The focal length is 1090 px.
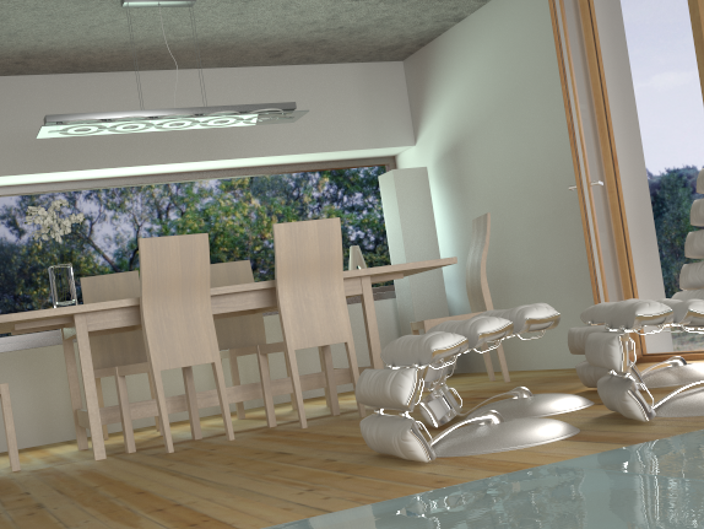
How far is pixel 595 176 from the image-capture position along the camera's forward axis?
19.2ft

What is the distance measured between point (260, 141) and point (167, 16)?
1.57m

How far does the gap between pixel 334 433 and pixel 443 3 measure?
3.41 meters

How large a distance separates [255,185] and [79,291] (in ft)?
5.08

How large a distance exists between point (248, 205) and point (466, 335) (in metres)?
5.11

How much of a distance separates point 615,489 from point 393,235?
5674 millimetres

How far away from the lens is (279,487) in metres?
3.30

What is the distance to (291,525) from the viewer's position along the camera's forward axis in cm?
258

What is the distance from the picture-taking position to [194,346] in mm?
5306

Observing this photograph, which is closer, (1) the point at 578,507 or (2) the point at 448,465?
(1) the point at 578,507

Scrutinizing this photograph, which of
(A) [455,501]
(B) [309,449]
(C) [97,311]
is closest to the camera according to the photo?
(A) [455,501]

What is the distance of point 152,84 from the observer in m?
7.75

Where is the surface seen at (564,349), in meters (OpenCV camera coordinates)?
(1.35, 0.54, 6.82)

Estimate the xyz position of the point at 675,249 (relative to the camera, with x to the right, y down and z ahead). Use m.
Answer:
(5.91, -0.27, 19.64)

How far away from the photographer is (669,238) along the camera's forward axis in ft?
64.4

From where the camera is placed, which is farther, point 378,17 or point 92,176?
point 92,176

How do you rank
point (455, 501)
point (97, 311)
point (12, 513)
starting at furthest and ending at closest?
point (97, 311) → point (12, 513) → point (455, 501)

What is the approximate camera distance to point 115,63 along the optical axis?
7447 mm

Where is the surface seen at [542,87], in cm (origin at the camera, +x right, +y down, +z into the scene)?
(118, -109, 673)

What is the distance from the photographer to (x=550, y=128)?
22.0ft

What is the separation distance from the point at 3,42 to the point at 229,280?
201cm

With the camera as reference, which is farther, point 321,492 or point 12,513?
point 12,513

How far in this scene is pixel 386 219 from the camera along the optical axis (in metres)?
8.08
